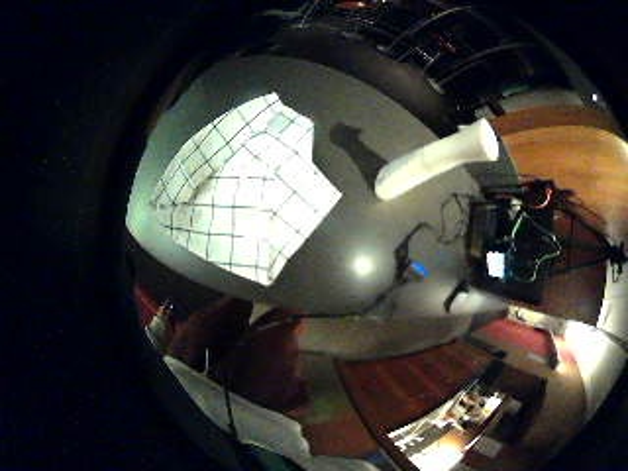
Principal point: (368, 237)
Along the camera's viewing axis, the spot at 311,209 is 12.1 inches out.
